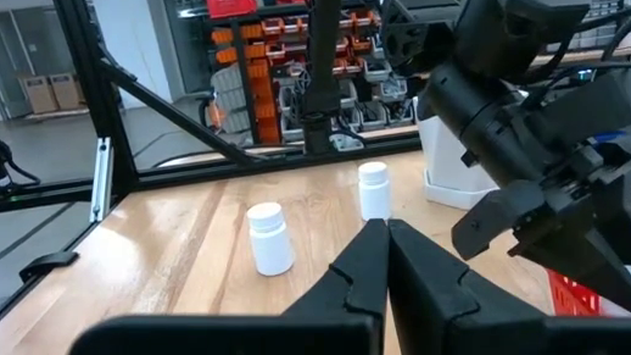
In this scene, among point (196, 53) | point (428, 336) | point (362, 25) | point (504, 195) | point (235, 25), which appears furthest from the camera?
point (196, 53)

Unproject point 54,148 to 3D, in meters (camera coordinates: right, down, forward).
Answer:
(-2.432, -0.276, 3.839)

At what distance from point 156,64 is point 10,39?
1642 millimetres

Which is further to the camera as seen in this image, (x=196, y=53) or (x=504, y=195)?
(x=196, y=53)

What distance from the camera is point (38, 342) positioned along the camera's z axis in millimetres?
391

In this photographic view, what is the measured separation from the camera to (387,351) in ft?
1.021

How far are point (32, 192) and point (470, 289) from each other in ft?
2.951

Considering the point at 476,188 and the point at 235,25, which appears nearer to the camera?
the point at 476,188

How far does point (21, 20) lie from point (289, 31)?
3.843 m

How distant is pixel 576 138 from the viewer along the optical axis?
0.227 m

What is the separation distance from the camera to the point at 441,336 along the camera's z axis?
0.196ft

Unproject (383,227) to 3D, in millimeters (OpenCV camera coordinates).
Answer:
(16, 12, 95)

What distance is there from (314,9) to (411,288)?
1.741 feet

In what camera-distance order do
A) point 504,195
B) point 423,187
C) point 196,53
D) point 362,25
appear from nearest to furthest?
point 504,195 → point 423,187 → point 362,25 → point 196,53

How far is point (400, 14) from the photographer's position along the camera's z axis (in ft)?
1.052

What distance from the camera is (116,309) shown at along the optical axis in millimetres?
420

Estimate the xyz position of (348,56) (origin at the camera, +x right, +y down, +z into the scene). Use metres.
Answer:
(0.206, -0.733, 2.371)

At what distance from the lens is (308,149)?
752 mm

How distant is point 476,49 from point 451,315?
24.2 cm

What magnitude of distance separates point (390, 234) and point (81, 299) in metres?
0.463

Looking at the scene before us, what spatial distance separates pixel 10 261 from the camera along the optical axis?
99.95 inches

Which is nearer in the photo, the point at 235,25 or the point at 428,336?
the point at 428,336

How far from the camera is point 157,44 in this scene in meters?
4.722
